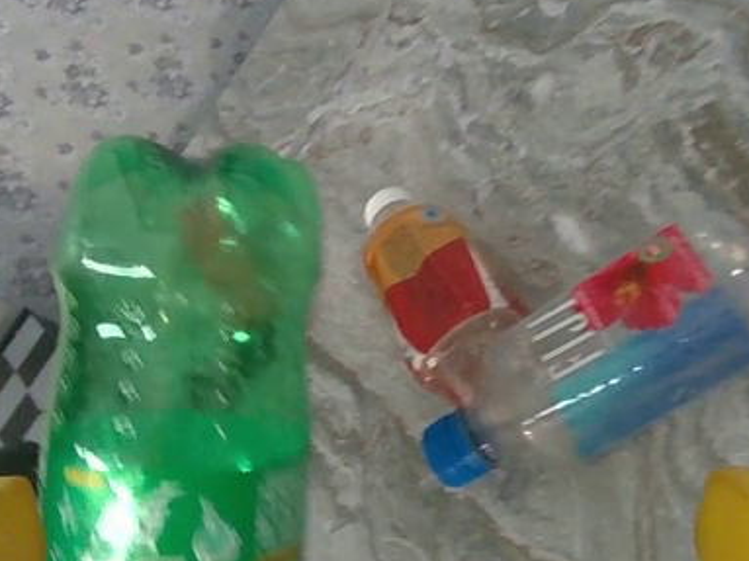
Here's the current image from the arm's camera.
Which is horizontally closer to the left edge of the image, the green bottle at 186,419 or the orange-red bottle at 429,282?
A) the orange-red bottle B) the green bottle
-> B) the green bottle
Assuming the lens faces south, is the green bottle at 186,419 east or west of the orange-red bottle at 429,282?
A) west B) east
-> B) east
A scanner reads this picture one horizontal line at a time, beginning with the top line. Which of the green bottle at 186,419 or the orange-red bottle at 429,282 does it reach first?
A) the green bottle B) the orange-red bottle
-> B) the orange-red bottle
